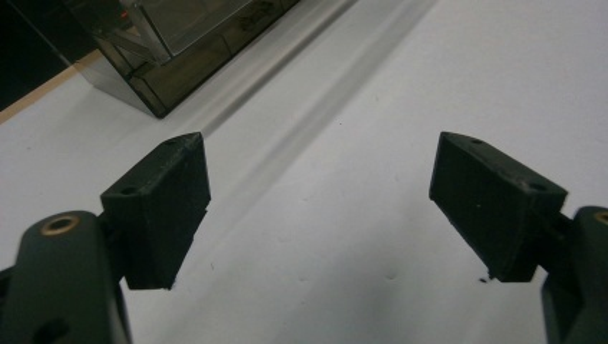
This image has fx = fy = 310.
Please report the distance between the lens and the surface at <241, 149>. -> I'd say 7.5 in.
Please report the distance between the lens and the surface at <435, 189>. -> I'd say 4.2 in.
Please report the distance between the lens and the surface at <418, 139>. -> I'd say 6.4 in.
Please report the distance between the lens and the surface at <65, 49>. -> I'd say 9.6 in.
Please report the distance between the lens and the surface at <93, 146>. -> I'd say 9.2 in.
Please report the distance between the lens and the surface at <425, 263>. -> I'd say 4.9 in.
